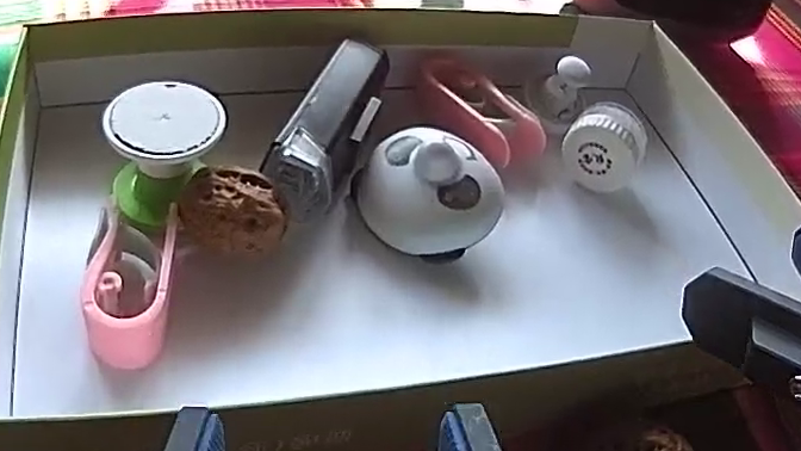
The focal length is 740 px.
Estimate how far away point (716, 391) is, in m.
0.193
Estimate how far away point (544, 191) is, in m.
0.241
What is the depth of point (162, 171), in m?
0.199
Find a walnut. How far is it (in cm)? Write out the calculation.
Location: (233, 211)
Opposite edges: (177, 212), (286, 212)
Span in the image = 286 - 177 = 109 px
Real span ≈ 2.9 cm
Depth = focal length · real span / span in the image = 740 · 2.9 / 109 = 19.7 cm
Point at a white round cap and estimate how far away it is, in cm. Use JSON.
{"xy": [606, 148], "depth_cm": 23.0}
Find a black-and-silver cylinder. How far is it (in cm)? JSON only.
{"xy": [326, 140], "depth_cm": 20.6}
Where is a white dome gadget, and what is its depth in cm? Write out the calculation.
Location: (433, 193)
Opposite edges: (378, 145), (477, 244)
Span in the image = √((477 - 378)² + (244 - 145)²) = 140 px
Real span ≈ 4.2 cm
Depth = focal length · real span / span in the image = 740 · 4.2 / 140 = 22.2 cm
